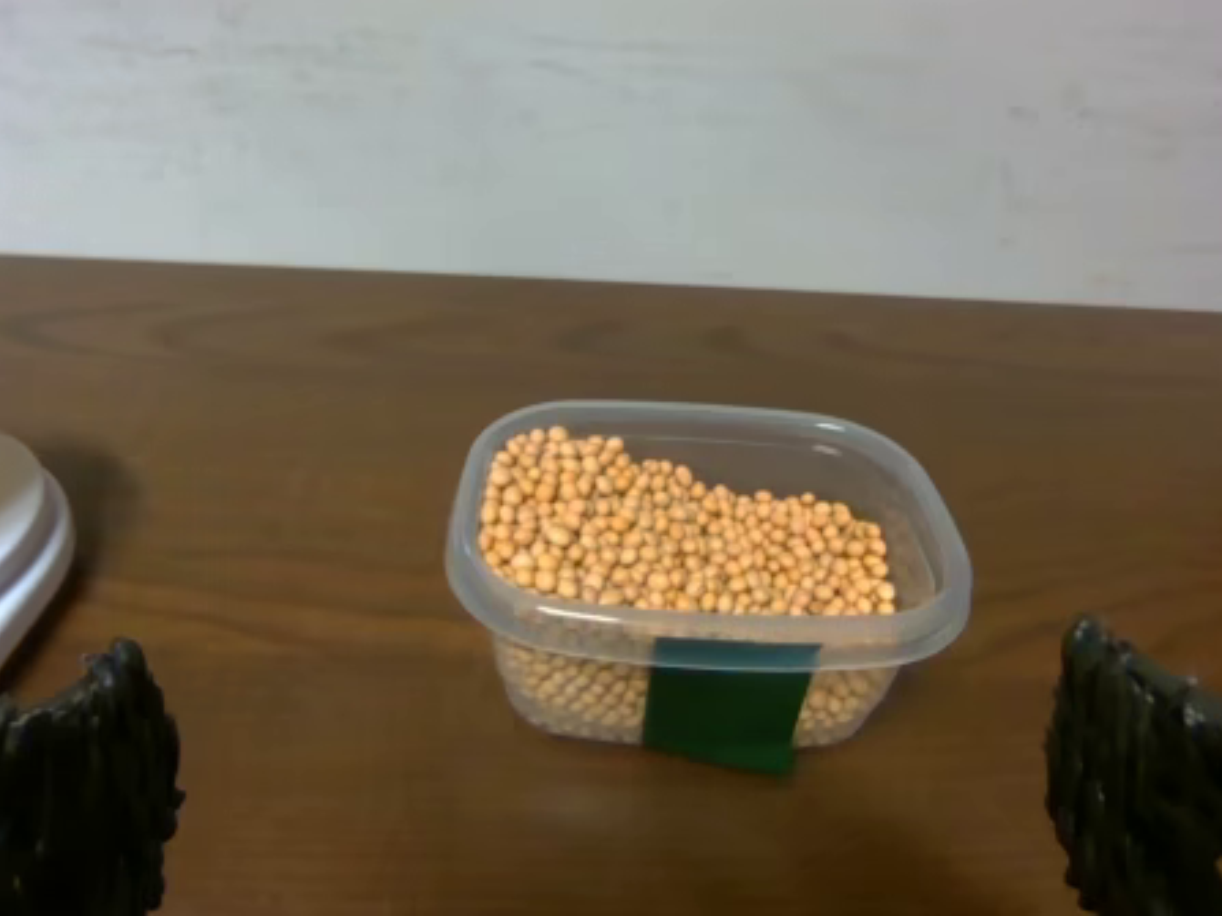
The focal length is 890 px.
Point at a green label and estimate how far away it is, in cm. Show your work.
Pixel: (720, 715)
Endpoints: (648, 689), (800, 710)
Span in the image = sqrt((800 - 648)^2 + (710 - 689)^2) = 153 px
True span: about 4.7 cm
Depth = focal length * true span / span in the image = 890 * 4.7 / 153 = 27.3 cm
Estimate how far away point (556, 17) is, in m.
0.542
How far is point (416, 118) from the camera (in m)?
0.566
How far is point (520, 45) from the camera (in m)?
0.548
